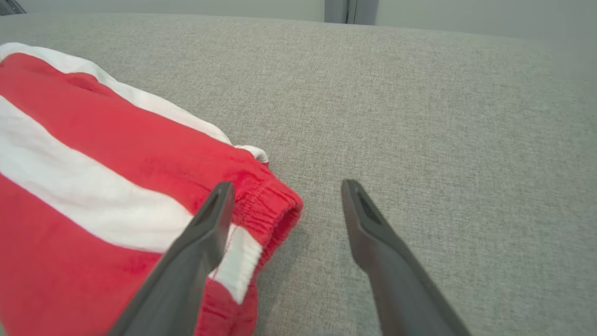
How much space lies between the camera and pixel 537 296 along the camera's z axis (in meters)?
0.14

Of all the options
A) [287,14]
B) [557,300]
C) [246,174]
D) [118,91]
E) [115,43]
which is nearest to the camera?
[246,174]

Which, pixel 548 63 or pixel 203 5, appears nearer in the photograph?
pixel 548 63

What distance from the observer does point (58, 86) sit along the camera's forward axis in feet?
0.56

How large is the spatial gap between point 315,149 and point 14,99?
0.21 meters

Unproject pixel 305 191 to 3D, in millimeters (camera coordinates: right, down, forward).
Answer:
(4, 15, 172)

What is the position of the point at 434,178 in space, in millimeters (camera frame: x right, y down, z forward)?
(83, 7, 175)

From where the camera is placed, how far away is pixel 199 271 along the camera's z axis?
71 millimetres

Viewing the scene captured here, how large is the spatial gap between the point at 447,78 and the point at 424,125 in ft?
0.19

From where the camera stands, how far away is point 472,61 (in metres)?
0.24

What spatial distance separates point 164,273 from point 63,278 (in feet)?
0.26

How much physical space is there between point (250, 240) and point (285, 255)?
0.05 m

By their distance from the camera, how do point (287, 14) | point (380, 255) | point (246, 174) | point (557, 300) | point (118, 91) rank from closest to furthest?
point (380, 255) → point (246, 174) → point (557, 300) → point (118, 91) → point (287, 14)

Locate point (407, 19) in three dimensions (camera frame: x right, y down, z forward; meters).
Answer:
(0.224, -0.308, 0.580)

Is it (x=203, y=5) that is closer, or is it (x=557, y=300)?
(x=557, y=300)

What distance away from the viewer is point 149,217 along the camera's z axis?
0.385 feet

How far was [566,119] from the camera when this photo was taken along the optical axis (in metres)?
0.20

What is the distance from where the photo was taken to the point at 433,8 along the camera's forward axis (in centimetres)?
54.9

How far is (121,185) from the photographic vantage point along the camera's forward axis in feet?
0.41

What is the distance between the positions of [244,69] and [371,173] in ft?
0.46

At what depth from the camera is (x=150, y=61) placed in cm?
24.9

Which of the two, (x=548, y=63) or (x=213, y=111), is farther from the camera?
(x=548, y=63)

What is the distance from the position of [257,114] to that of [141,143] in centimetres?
9.2
